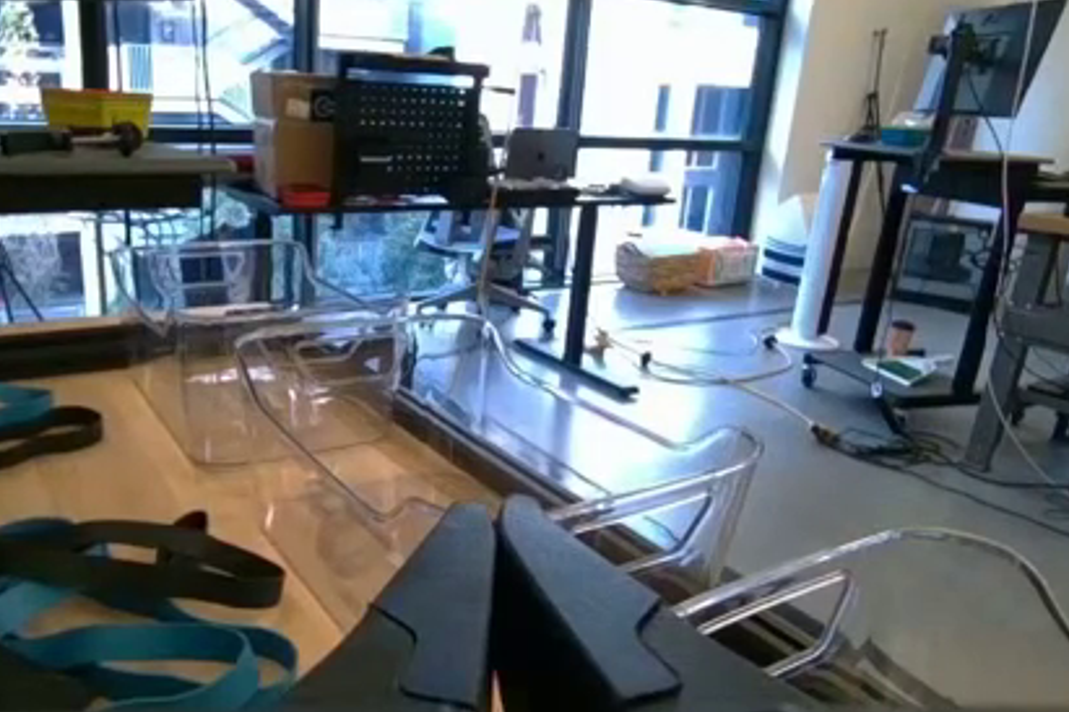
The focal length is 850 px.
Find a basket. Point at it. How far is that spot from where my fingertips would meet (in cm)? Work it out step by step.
Where the fingertips would meet: at (500, 534), depth ≈ 10.9 cm
Basket: at (76, 107), depth ≈ 128.0 cm
Ahead = object depth − fingertip depth = 128.0 − 10.9 = 117.1 cm
Right of the fingertips ≈ -53.1 cm
Down from the fingertips ≈ -45.0 cm
Straight-line distance = √(ahead² + right² + down²) = √(117.1² + (-53.1)² + (-45.0)²) = 136.2 cm
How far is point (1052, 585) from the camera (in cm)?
214.3
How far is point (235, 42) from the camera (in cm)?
362.7
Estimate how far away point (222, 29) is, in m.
3.591
